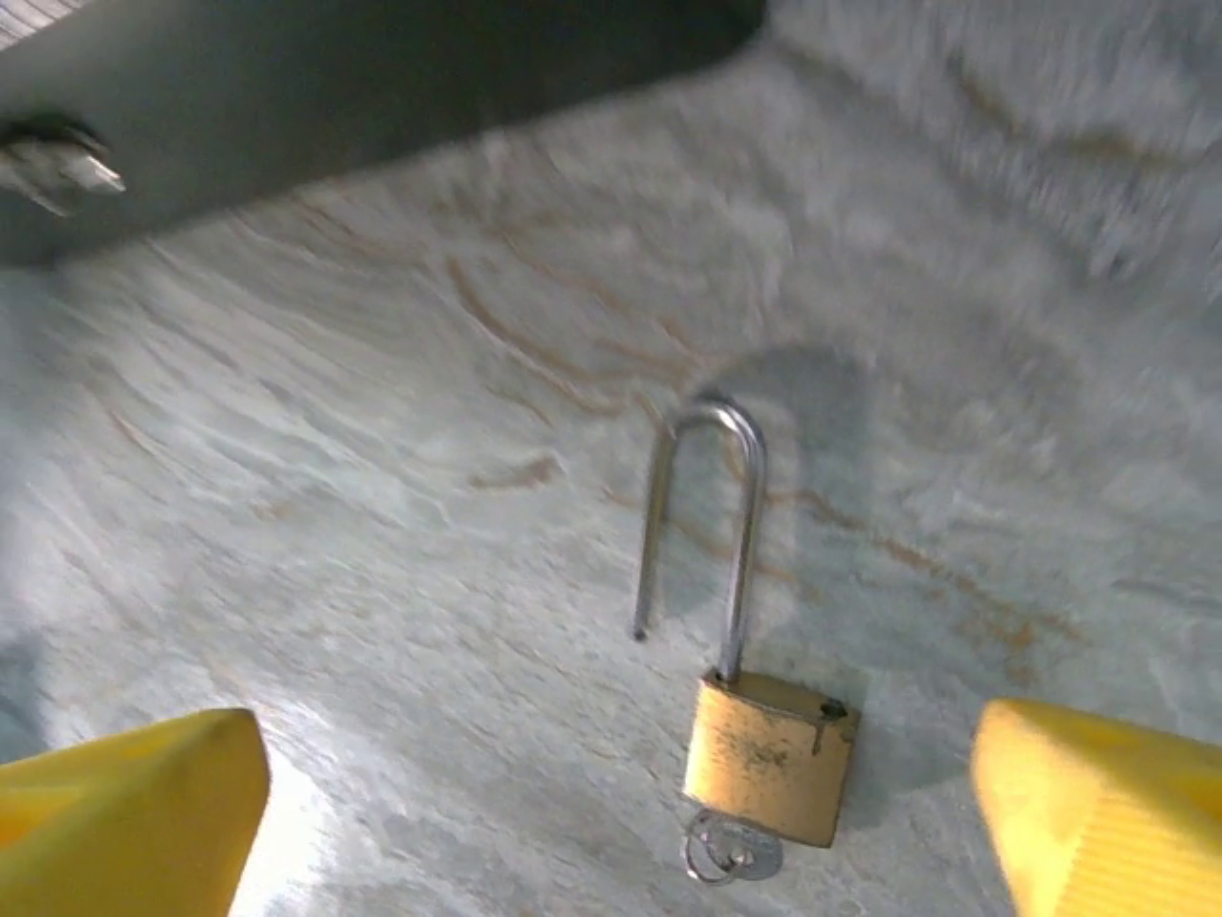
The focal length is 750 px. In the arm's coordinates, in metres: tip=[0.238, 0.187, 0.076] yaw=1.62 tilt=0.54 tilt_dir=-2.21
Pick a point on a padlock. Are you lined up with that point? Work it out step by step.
Padlock: pixel (770, 749)
Where the gripper would land: (752, 600)
Gap right in the picture ≈ 0.007 m
Gap up in the picture ≈ -0.024 m
Picture right, in the arm's axes = (cos(yaw), sin(yaw)) = (cos(1.62), sin(1.62)) = (-0.049, 0.999)
Picture up, in the arm's axes = (-sin(yaw), cos(yaw)) = (-0.999, -0.049)
Move = gap right × picture right + gap up × picture up = 0.007 × (-0.049, 0.999) + (-0.024) × (-0.999, -0.049) = (0.024, 0.008) m
Target = tip + move = (0.238, 0.187) + (0.024, 0.008) = (0.262, 0.195) m
Distance to move = √(0.024² + 0.008²) = 0.025 m
Lined up (within 0.02 m)? 0.025 ≥ 0.02, so no
